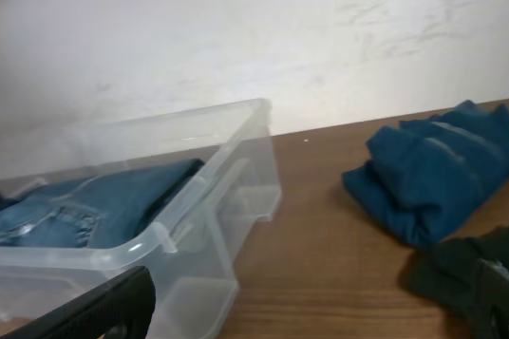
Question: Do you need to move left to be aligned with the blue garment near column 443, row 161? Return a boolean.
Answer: False

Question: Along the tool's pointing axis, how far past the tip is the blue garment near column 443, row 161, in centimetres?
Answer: ~19.3 centimetres

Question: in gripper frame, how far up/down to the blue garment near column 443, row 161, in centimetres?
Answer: Down: 4.1 centimetres

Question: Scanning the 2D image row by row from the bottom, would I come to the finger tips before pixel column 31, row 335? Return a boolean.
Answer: False

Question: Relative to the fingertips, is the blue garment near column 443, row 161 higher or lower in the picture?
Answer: Higher

